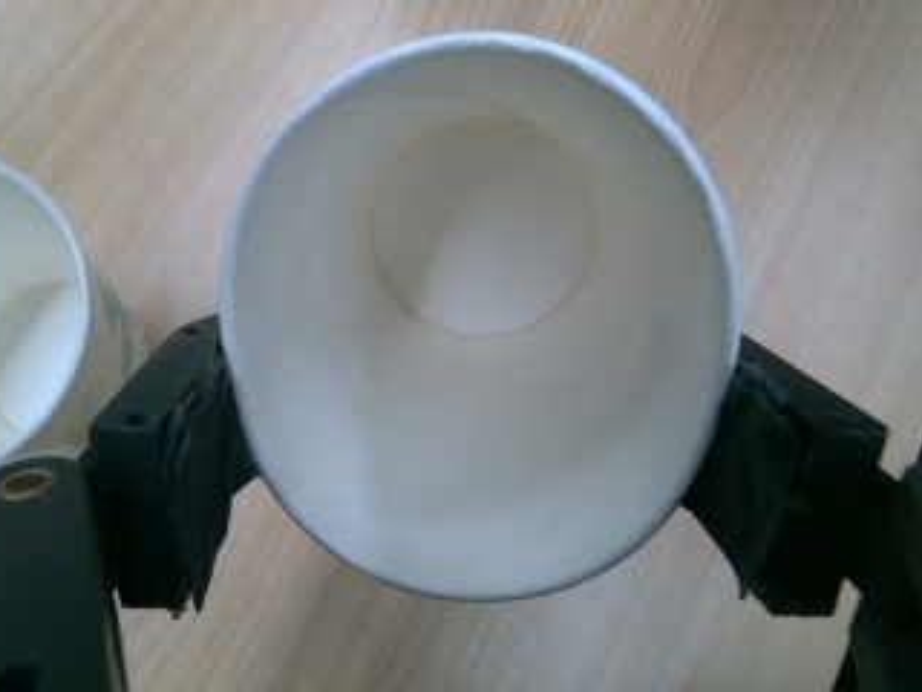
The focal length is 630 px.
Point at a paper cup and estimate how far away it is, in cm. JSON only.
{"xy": [482, 309], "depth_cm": 14.2}
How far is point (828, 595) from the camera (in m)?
0.074
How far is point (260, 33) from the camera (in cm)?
23.2
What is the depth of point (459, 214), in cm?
13.1
